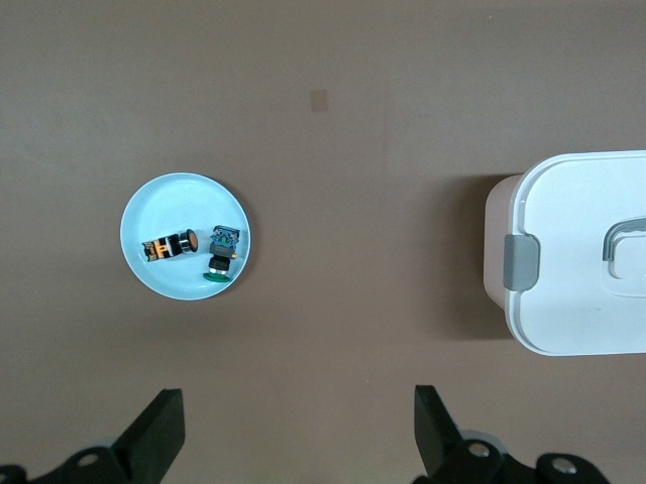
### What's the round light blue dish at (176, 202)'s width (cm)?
18 centimetres.

